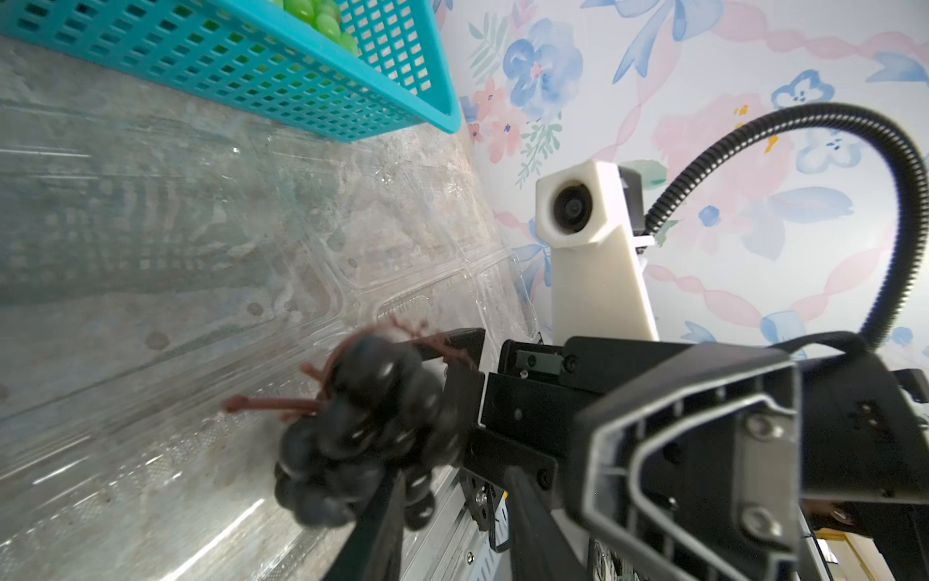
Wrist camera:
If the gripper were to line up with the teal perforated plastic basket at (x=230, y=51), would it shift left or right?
Left.
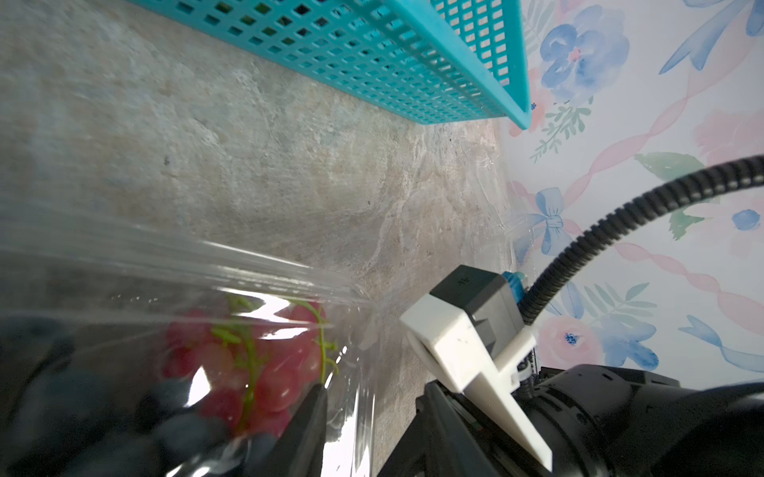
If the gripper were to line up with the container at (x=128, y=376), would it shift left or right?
Left.
